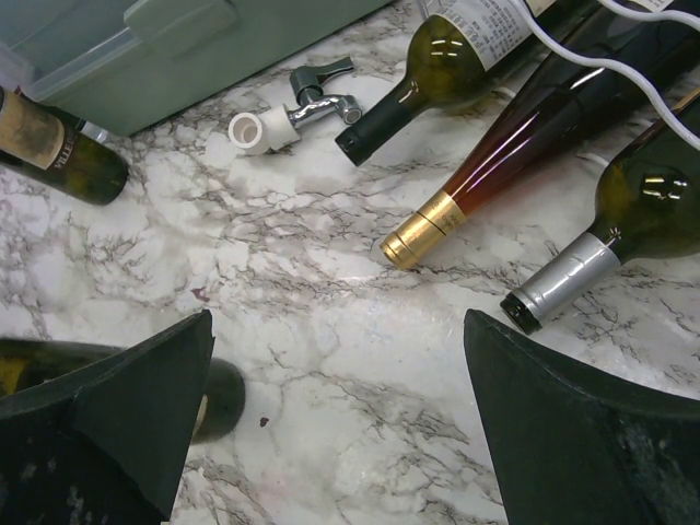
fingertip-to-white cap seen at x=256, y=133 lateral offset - 3 in left
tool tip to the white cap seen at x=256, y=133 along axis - 11 in
